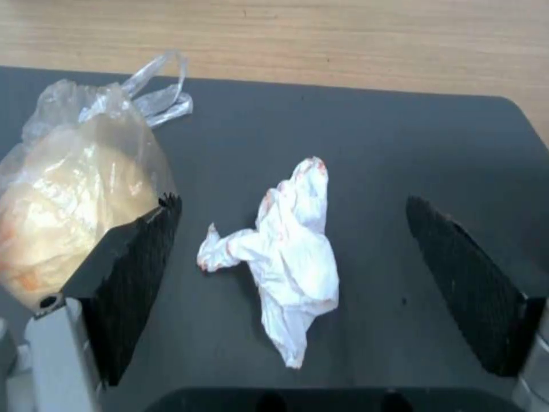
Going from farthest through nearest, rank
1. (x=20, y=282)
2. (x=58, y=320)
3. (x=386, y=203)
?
(x=386, y=203), (x=20, y=282), (x=58, y=320)

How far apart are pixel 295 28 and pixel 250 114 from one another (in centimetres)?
12.2

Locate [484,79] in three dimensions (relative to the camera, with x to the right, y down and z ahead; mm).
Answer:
(215, -98, 283)

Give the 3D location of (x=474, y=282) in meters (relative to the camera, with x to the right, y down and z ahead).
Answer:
(0.061, 0.018, 0.084)

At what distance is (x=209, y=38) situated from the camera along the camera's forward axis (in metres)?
0.291

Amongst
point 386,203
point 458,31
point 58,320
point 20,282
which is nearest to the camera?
point 58,320

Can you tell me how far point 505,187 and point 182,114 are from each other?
0.835ft

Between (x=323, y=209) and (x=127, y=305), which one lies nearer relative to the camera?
(x=127, y=305)

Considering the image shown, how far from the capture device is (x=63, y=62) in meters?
0.266

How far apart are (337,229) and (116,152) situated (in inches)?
5.19

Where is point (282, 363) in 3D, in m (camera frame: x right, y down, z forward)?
(0.004, 0.059, 0.137)

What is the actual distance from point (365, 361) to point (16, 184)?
172mm

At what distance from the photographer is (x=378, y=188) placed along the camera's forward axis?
7.80 inches

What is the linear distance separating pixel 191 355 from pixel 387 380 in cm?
9.8

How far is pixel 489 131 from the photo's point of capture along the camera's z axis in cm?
24.1

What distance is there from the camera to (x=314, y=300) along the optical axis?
0.441 feet

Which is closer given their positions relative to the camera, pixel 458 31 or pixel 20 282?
pixel 20 282

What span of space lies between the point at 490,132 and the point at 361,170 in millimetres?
133

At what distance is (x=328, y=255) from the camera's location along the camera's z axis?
0.446 feet

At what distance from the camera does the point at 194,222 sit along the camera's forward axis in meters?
0.170

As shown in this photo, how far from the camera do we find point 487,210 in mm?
198

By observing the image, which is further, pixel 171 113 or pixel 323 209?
pixel 171 113

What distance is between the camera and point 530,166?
0.738 ft
